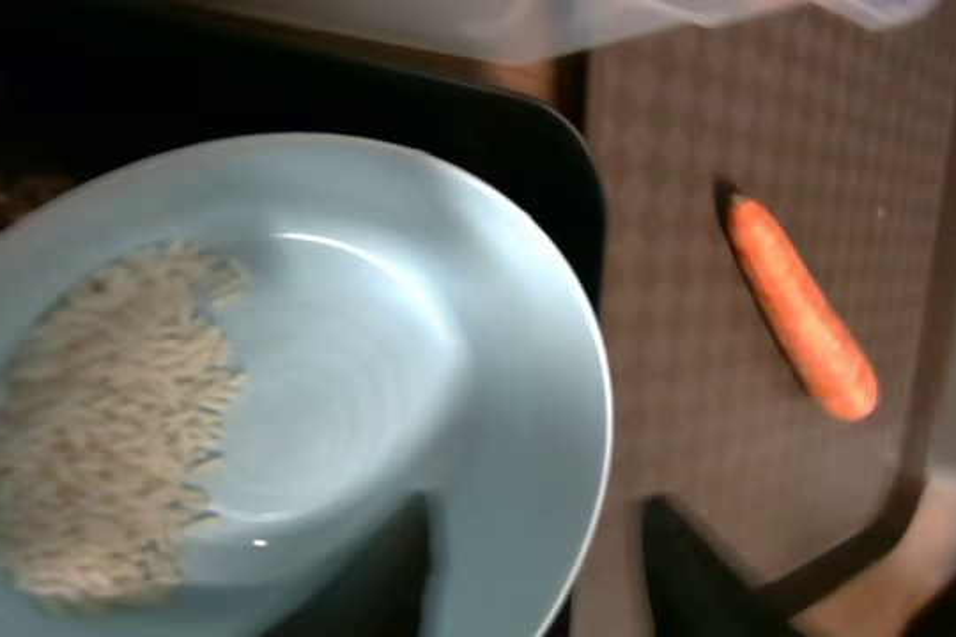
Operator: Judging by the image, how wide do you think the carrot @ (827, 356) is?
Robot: approximately 22 millimeters
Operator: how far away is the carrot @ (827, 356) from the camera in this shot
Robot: approximately 238 millimeters
